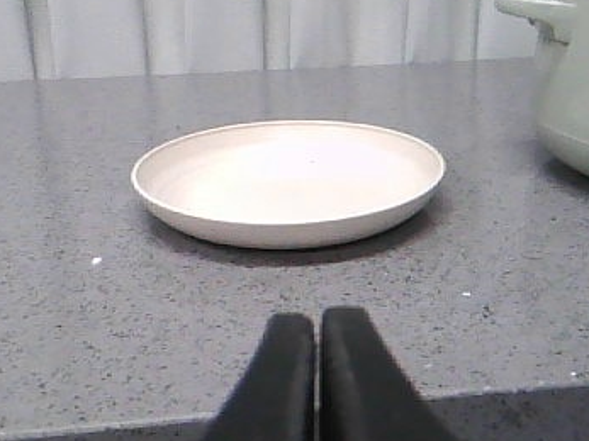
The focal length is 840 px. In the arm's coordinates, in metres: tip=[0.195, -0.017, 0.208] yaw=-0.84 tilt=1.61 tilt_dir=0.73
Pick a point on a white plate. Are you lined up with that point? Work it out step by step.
White plate: pixel (262, 184)
Spot straight below the gripper: below the picture
Error right in the picture ~ -0.029 m
Error up in the picture ~ 0.422 m
Picture right, in the arm's axes = (cos(yaw), sin(yaw)) = (cos(-0.84), sin(-0.84)) = (0.667, -0.745)
Picture up, in the arm's axes = (-sin(yaw), cos(yaw)) = (0.745, 0.667)
Move = error right * picture right + error up * picture up = -0.029 * (0.667, -0.745) + 0.422 * (0.745, 0.667) = (0.295, 0.303) m
Target = tip + move = (0.195, -0.017) + (0.295, 0.303) = (0.490, 0.286) m
Distance to move = sqrt(0.295**2 + 0.303**2) = 0.423 m
Lined up (within 0.02 m)? 0.423 >= 0.02, so no
